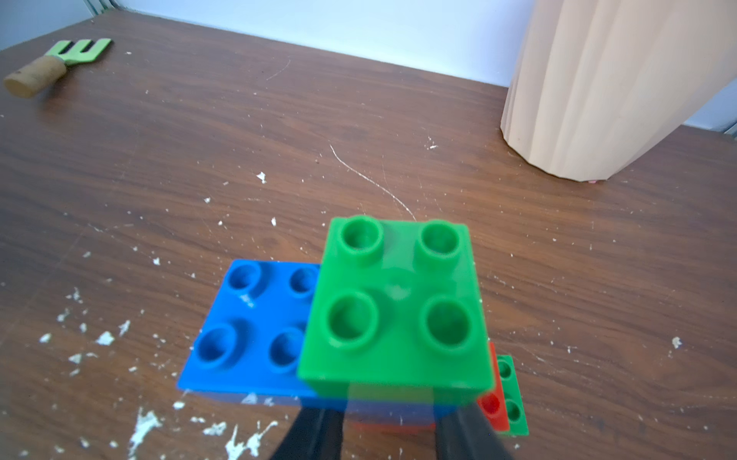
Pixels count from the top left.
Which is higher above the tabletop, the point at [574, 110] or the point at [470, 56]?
The point at [574, 110]
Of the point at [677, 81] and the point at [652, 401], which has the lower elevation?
The point at [652, 401]
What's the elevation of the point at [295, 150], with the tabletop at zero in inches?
0.0 in
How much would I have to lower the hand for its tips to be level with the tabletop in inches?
3.4 in
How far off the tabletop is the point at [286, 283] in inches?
4.9 in
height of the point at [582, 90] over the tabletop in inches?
3.5 in
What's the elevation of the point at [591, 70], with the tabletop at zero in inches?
4.1 in
